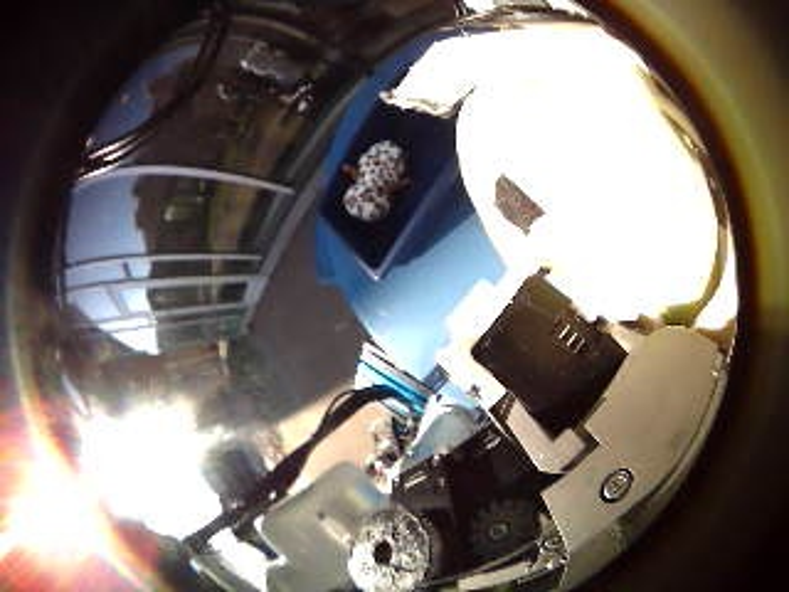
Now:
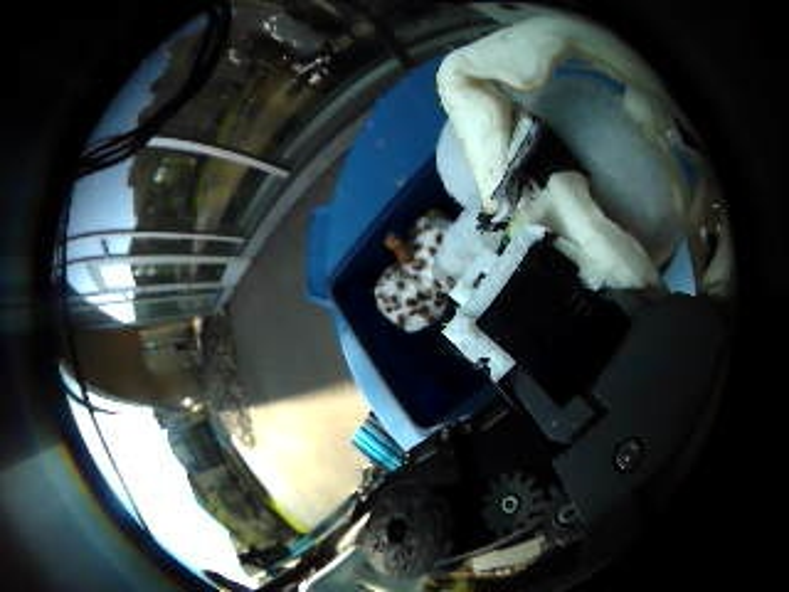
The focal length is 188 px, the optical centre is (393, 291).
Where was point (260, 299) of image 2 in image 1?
[280, 311]
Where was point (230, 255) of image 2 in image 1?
[249, 273]
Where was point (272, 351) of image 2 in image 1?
[296, 358]
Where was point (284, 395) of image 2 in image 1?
[311, 401]
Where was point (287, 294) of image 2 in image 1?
[305, 300]
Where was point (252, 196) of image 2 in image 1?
[264, 216]
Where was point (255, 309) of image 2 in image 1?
[277, 322]
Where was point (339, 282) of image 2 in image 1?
[325, 206]
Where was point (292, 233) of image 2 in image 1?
[303, 243]
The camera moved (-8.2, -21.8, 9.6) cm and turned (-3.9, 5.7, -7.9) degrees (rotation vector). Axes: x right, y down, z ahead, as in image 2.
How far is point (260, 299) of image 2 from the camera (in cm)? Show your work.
Same point in image 1: (280, 311)
Lens distortion: too large to triangulate
Depth ~ 212.1 cm
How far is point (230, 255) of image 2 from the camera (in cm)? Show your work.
Same point in image 1: (249, 273)
Lens distortion: too large to triangulate
Depth ~ 195.0 cm
